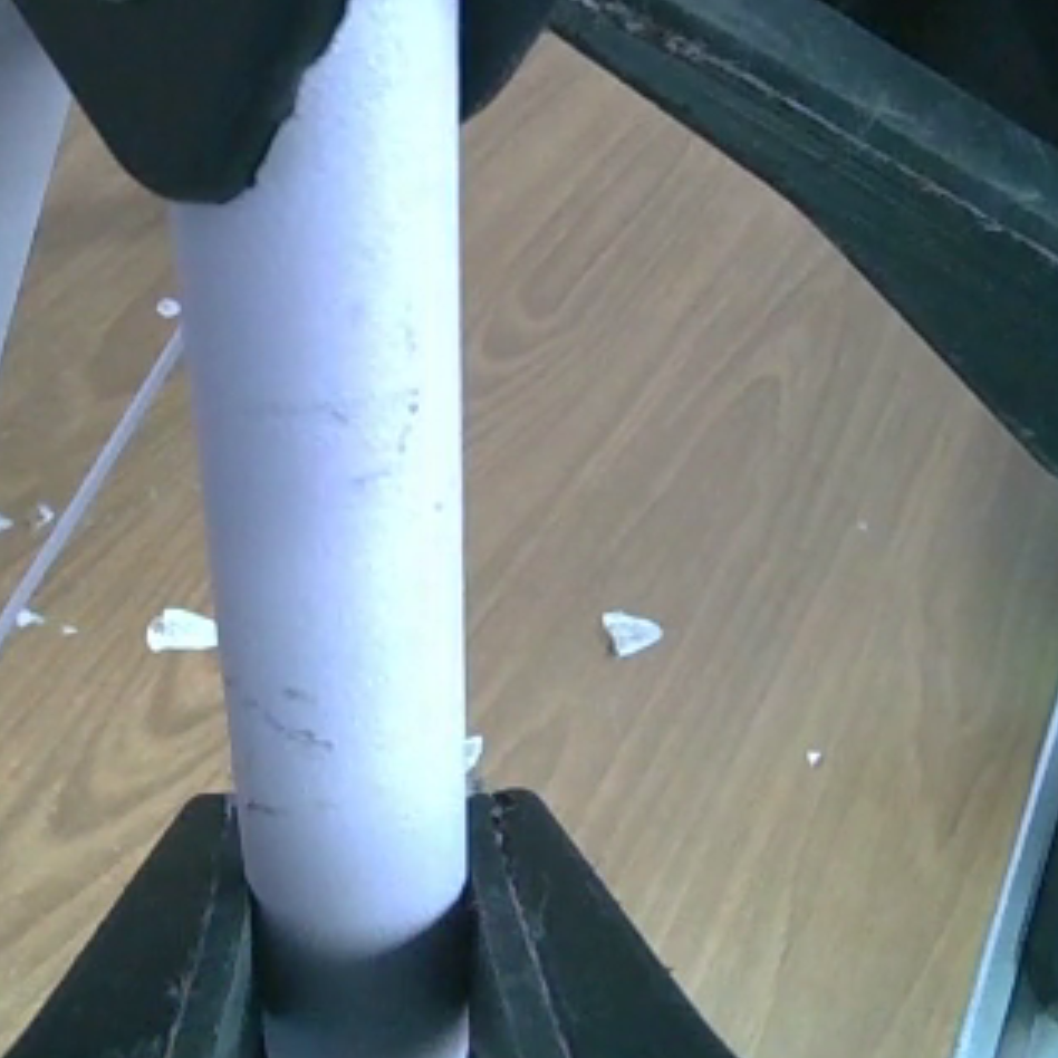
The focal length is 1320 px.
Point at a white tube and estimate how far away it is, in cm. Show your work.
Position in the image: (323, 282)
Opposite edges: (215, 570), (460, 568)
Apparent size = √((460 - 215)² + (570 - 568)²) = 245 px
Real size ≈ 1.2 cm
Distance from the camera = focal length × real size / apparent size = 1320 × 1.2 / 245 = 6.5 cm
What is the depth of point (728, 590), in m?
0.37
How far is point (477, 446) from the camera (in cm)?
36.3
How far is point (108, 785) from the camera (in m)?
0.28
